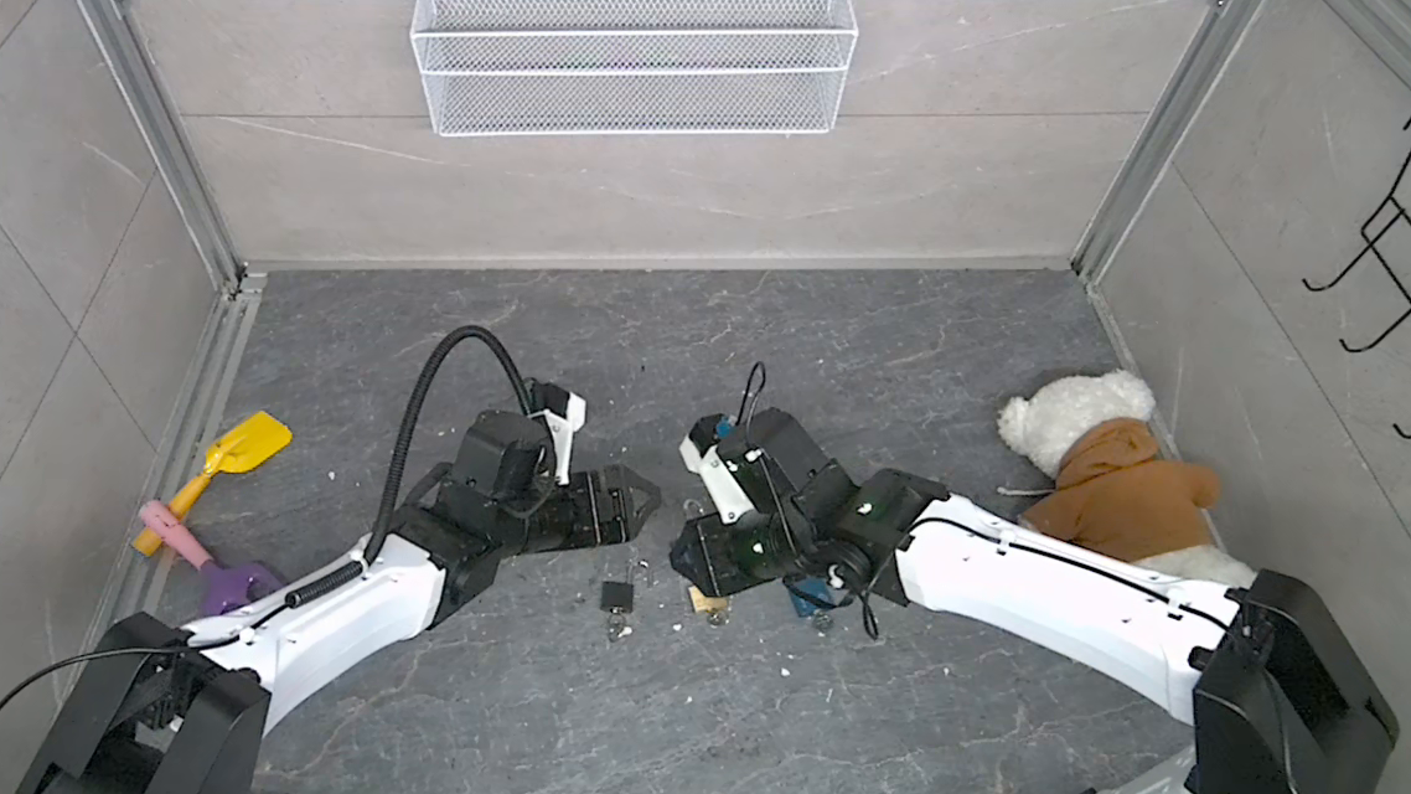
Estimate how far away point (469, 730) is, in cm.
84.8
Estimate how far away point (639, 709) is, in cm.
86.2
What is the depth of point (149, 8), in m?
0.981
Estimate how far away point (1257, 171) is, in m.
0.976
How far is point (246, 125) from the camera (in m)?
1.100
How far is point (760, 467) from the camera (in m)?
0.665
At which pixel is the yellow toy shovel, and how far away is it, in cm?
(263, 434), 105.6 cm
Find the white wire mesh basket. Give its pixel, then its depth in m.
(490, 66), 0.956 m
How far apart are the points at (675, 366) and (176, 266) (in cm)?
65.4
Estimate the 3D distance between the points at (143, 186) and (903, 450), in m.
0.952
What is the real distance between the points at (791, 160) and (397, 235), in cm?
53.6
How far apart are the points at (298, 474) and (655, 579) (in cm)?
42.3
